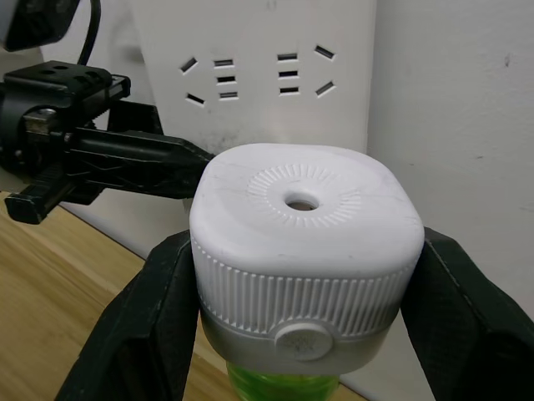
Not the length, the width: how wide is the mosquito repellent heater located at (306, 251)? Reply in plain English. Around 5.1 centimetres, I'd say.
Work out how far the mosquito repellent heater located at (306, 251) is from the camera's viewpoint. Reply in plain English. Somewhere near 6.7 centimetres.
